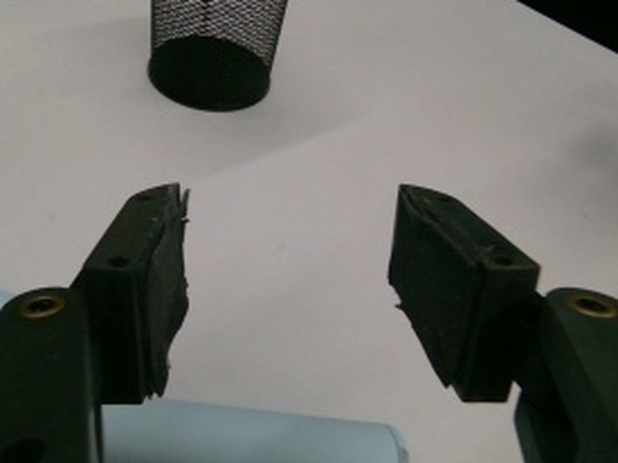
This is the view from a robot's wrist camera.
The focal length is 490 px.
**Quick one: depth of the surface at (x=558, y=169)? [meters] Reply in plain English.**
Close to 0.353 m.

**So how far is the surface at (x=587, y=79) from the surface at (x=241, y=452)? [meters] Reply in plain English.**
My estimate is 0.464 m.

**Is the surface at (x=241, y=452) set back farther from the camera than the surface at (x=43, y=86)?**
No

**How far is the surface at (x=122, y=264) from me, looking through this camera? [meters] Reply in plain English.**
Approximately 0.075 m.

**Which is further off, the surface at (x=592, y=261) or the surface at (x=587, y=79)? Reply in plain English.**
It would be the surface at (x=587, y=79).

**Estimate the true distance between the surface at (x=111, y=421) and the surface at (x=122, y=264). [meters] Reply in plain English.**
Approximately 0.090 m.

**distance camera the surface at (x=111, y=421)
[meters] Reply in plain English.**
Maybe 0.142 m.

**Any idea how far the surface at (x=558, y=169) is from the surface at (x=43, y=86)? [meters] Reply in plain English.**
I get 0.343 m.

